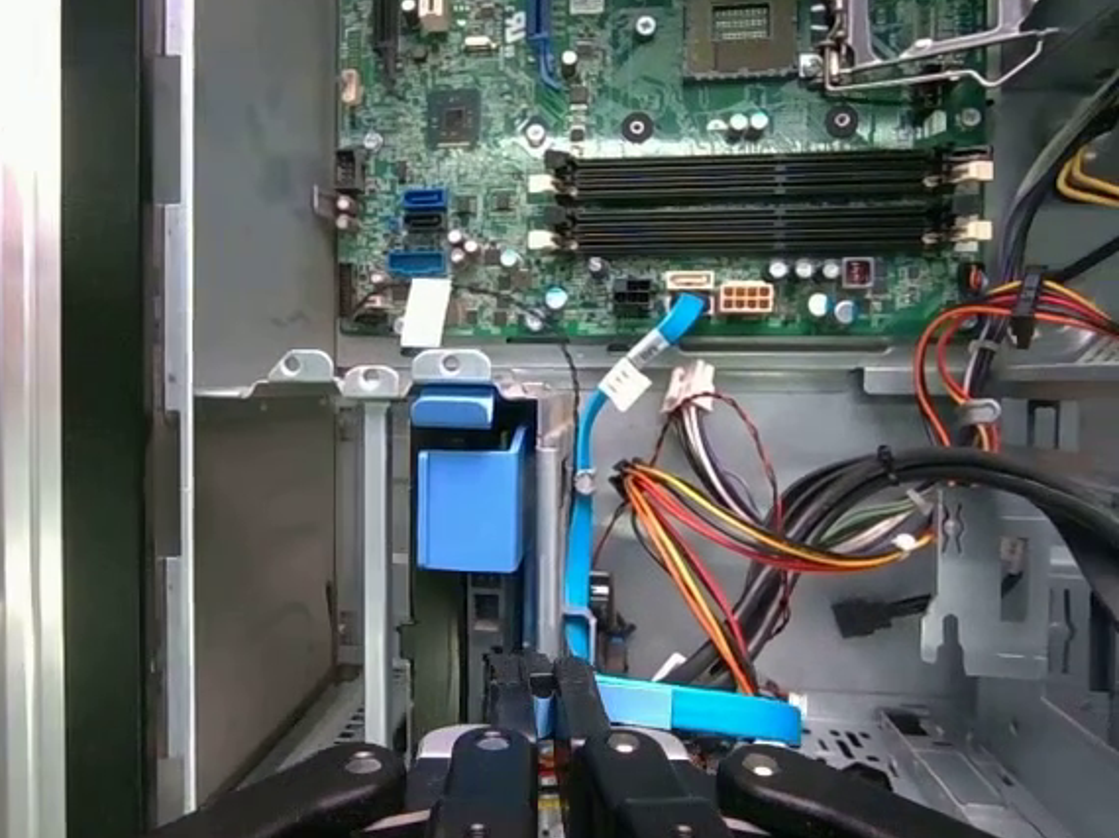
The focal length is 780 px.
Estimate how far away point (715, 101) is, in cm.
29.4
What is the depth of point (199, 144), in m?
0.220
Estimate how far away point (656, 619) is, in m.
0.314
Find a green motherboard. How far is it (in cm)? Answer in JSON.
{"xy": [668, 53], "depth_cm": 29.6}
